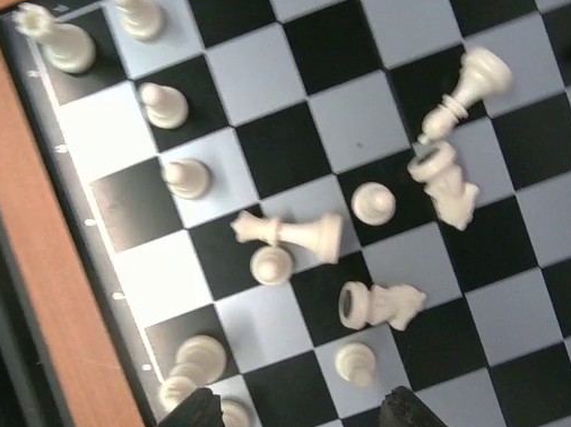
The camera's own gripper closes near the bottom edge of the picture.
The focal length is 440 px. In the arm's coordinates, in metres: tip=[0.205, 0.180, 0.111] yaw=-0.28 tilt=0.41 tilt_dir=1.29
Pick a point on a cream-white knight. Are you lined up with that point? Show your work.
Cream-white knight: pixel (455, 197)
Going straight down, the gripper lands at: (302, 329)
Error right in the picture: about 0.057 m
Error up in the picture: about 0.052 m
Picture right, in the arm's axes = (cos(yaw), sin(yaw)) = (cos(-0.28), sin(-0.28)) = (0.961, -0.276)
Picture up, in the arm's axes = (-sin(yaw), cos(yaw)) = (0.276, 0.961)
Move = error right * picture right + error up * picture up = 0.057 * (0.961, -0.276) + 0.052 * (0.276, 0.961) = (0.069, 0.034) m
New position = tip + move = (0.205, 0.180) + (0.069, 0.034) = (0.274, 0.214) m
Length of the move = sqrt(0.069^2 + 0.034^2) = 0.077 m
Lined up (within 0.02 m)? 0.077 >= 0.02, so no
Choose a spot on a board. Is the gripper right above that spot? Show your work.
Board: pixel (311, 81)
Going straight down, the gripper lands at: (302, 329)
Error right in the picture: about 0.003 m
Error up in the picture: about 0.098 m
Picture right, in the arm's axes = (cos(yaw), sin(yaw)) = (cos(-0.28), sin(-0.28)) = (0.961, -0.276)
Picture up, in the arm's axes = (-sin(yaw), cos(yaw)) = (0.276, 0.961)
Move = error right * picture right + error up * picture up = 0.003 * (0.961, -0.276) + 0.098 * (0.276, 0.961) = (0.030, 0.093) m
New position = tip + move = (0.205, 0.180) + (0.030, 0.093) = (0.235, 0.273) m
Length of the move = sqrt(0.030^2 + 0.093^2) = 0.098 m
Lined up (within 0.02 m)? 0.098 >= 0.02, so no
